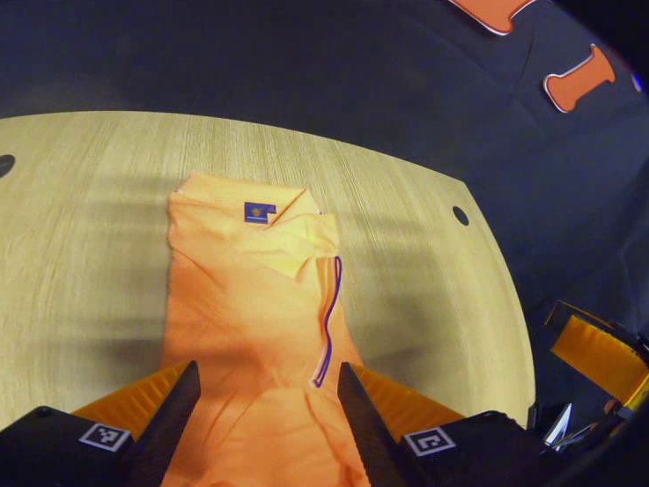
### Which of pixel <84, 321> and pixel <131, 262> is at the front, depth-wise?
Pixel <84, 321>

### Pixel <149, 115> is how far from the camera? No need to be exact.
36 cm

### please estimate depth for pixel <141, 386>
No need to be exact.
9 cm

